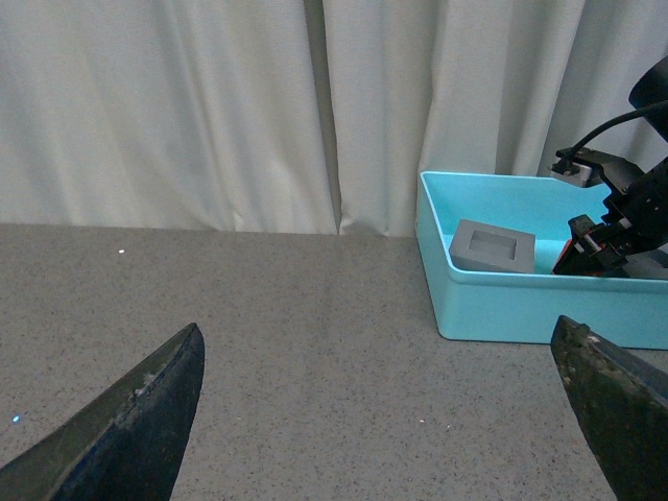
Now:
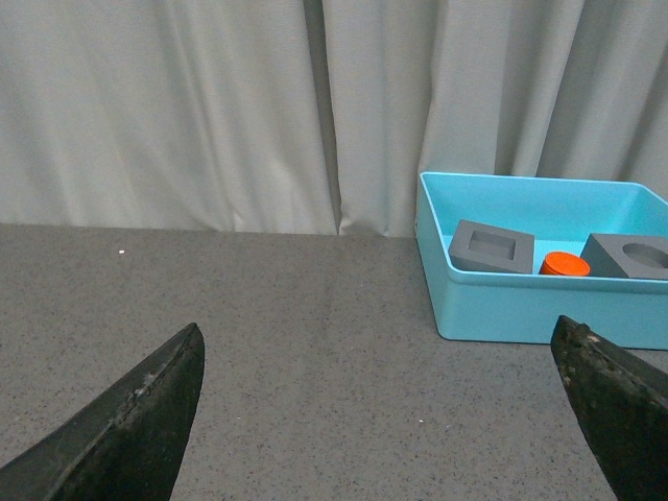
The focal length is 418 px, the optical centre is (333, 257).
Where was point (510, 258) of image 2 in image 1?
[511, 258]
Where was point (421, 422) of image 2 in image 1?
[421, 422]
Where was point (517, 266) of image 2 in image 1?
[518, 266]
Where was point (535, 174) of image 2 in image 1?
[536, 174]
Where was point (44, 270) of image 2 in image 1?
[43, 270]
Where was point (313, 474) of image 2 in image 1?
[314, 474]
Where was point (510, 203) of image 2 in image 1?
[511, 202]
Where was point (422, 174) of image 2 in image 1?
[422, 174]
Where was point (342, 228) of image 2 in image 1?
[343, 227]
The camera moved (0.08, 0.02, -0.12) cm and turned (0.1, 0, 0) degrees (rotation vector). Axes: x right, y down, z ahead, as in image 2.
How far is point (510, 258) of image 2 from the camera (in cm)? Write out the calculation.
Match in image 1: (511, 258)
Lens distortion: small
Corrected for the turn = (511, 258) rotated by (-0.1, 0, 0) degrees = (511, 259)
Shift in x = 511 - 510 = 1 px, too small to triangulate
Depth: about 47.2 cm
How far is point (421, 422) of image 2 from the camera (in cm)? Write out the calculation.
Match in image 1: (421, 422)
Lens distortion: small
Corrected for the turn = (421, 422) rotated by (-0.1, 0, 0) degrees = (421, 423)
Shift in y = 423 - 422 = 1 px, too small to triangulate
Depth: about 38.2 cm
